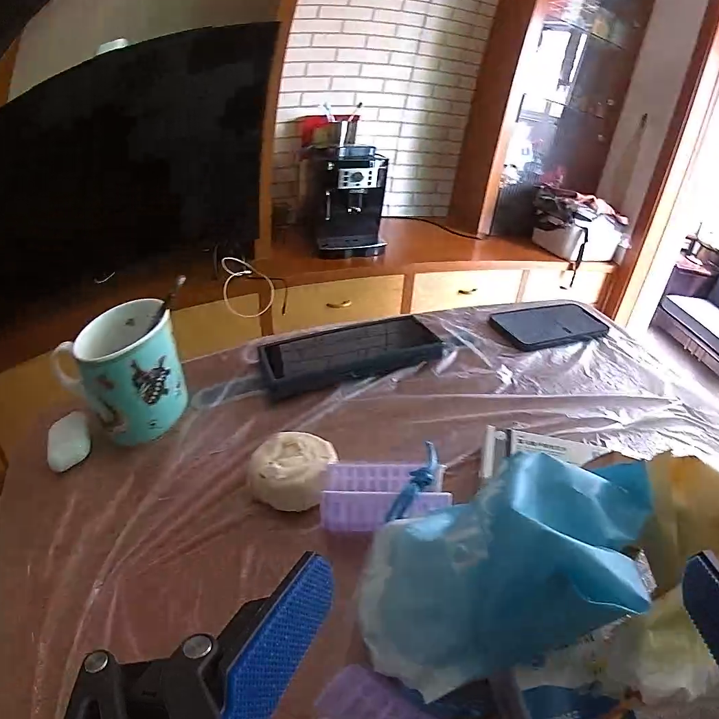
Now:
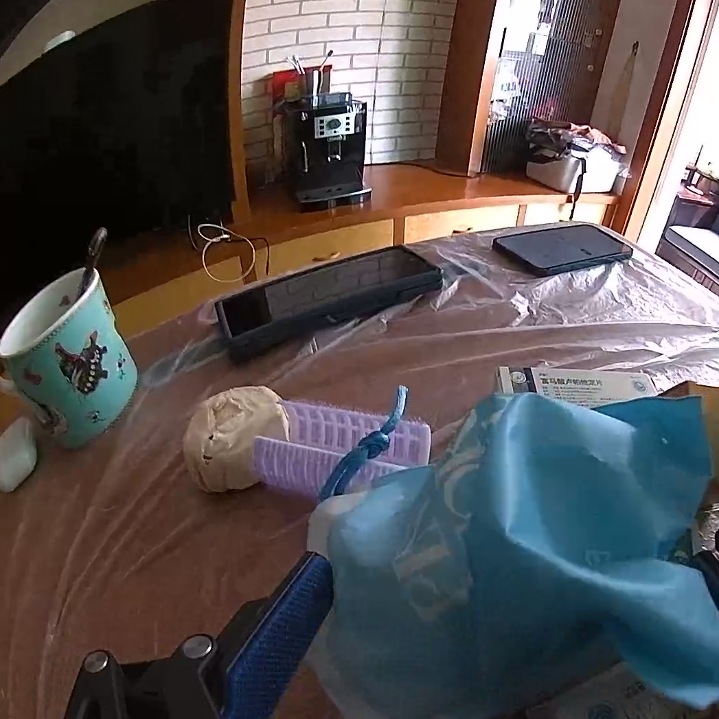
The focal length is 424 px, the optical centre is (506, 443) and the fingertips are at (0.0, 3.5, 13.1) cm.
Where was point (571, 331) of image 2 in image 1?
[543, 400]
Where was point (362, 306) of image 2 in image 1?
[379, 367]
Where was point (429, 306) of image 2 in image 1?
[431, 371]
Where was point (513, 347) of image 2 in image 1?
[495, 410]
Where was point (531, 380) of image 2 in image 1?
[509, 439]
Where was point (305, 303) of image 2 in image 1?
[334, 359]
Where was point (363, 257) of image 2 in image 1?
[380, 324]
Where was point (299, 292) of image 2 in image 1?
[328, 348]
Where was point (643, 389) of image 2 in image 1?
[593, 450]
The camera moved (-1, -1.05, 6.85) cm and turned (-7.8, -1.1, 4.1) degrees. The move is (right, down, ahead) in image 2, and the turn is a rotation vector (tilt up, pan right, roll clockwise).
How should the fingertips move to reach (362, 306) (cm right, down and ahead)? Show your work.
Same point in image 1: (379, 367)
Lens distortion: too large to triangulate
Depth ≈ 25.3 cm
Right of the camera ≈ -9.3 cm
Down from the camera ≈ -8.9 cm
Offset = (right, down, depth) − fingertips = (-9.3, -8.9, 25.3) − (0.0, 3.5, 13.1) = (-9.3, -12.4, 12.2) cm
Between the fingers? no
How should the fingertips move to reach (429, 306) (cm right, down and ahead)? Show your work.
Same point in image 1: (431, 371)
Lens distortion: too large to triangulate
Depth ≈ 27.5 cm
Right of the camera ≈ -5.2 cm
Down from the camera ≈ -9.4 cm
Offset = (right, down, depth) − fingertips = (-5.2, -9.4, 27.5) − (0.0, 3.5, 13.1) = (-5.2, -12.9, 14.4) cm
Between the fingers? no
